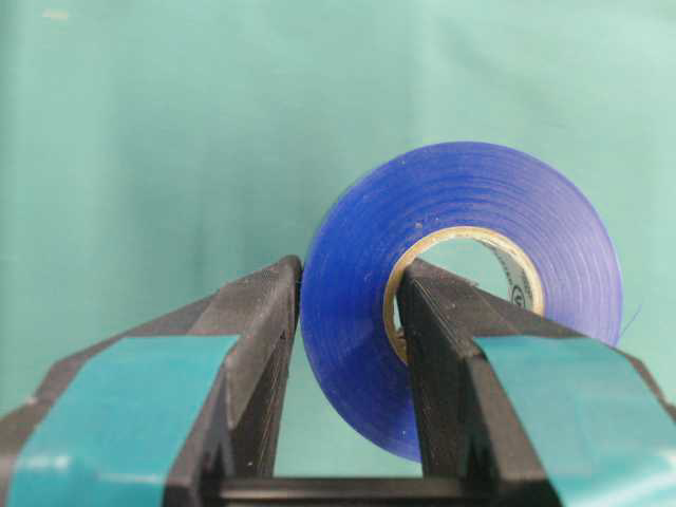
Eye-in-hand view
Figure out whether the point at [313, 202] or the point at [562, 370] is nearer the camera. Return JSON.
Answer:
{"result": "point at [562, 370]"}
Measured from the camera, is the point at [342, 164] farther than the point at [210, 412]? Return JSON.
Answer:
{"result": true}
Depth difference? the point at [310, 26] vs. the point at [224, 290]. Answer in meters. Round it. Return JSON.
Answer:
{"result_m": 0.11}
